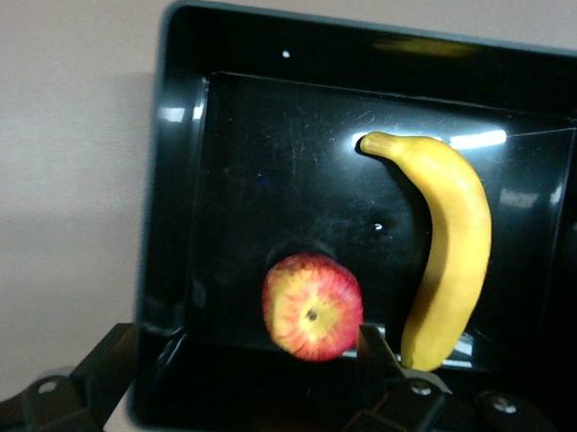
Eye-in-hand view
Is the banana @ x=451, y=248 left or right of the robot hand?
Right
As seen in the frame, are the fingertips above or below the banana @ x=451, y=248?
Below
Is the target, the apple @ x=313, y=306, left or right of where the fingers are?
Right
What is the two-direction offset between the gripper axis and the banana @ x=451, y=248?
Right by 142 millimetres; up by 20 millimetres
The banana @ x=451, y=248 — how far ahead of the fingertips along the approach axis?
Approximately 109 millimetres
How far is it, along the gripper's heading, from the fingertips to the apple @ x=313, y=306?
Approximately 80 millimetres
